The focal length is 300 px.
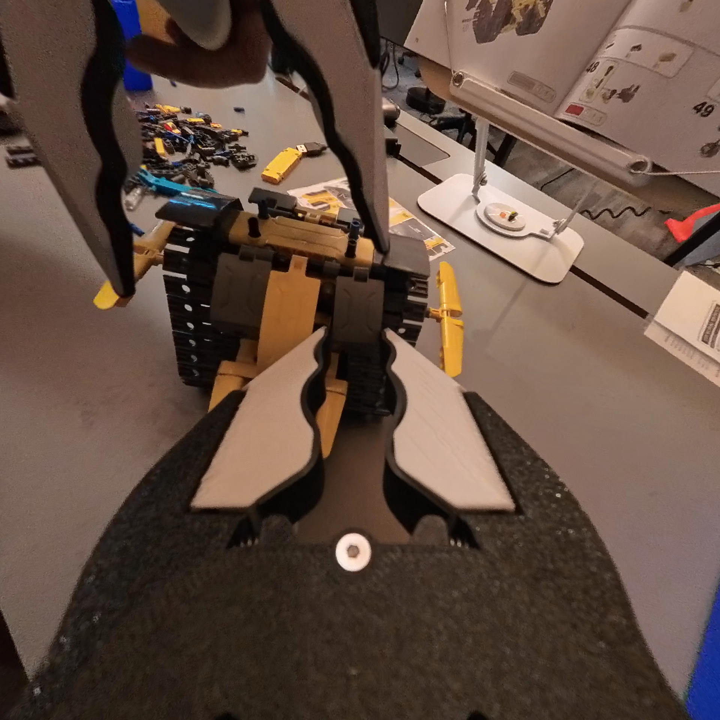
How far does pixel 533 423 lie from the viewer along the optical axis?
0.267m

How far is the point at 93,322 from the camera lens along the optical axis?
0.243 m

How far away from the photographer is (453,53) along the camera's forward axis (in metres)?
0.314

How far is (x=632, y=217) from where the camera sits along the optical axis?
7.711ft

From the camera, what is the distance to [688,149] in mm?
243

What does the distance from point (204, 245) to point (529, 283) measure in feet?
1.216

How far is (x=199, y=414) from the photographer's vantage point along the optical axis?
21.9 centimetres

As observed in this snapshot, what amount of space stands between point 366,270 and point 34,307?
0.910 ft

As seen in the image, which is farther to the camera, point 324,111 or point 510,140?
point 510,140

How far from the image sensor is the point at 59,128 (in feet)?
0.317

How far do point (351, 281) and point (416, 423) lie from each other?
0.292 ft

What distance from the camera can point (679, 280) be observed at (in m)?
0.445

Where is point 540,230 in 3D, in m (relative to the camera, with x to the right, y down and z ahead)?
(0.261, -0.187, 0.436)

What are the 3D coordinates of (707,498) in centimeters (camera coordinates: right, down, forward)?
(29.5, 11.8, 25.6)

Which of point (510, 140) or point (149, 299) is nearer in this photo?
point (149, 299)

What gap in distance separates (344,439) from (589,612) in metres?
0.188

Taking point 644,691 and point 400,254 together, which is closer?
point 644,691

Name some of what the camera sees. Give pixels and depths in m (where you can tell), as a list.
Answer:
- leaflet (413,230)
- cable (308,149)
- open booklet (584,58): 0.263 m
- white stand (502,233): 0.419 m
- dark grey panel (356,308): 0.149 m
